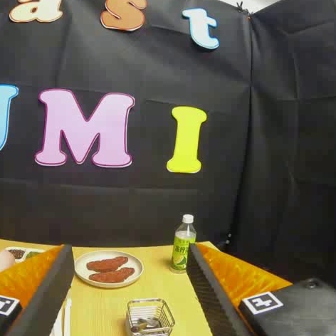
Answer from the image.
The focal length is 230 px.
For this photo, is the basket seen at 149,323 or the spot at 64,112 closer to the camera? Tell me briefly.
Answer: The basket seen at 149,323 is nearer the lens.
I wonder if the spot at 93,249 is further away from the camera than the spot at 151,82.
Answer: no
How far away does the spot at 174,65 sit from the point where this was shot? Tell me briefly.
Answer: 86.9 cm from the camera.
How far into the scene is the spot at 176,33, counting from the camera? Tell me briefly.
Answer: The depth is 85.7 cm.
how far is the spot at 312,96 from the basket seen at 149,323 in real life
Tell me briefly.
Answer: Around 101.7 cm, point to point.
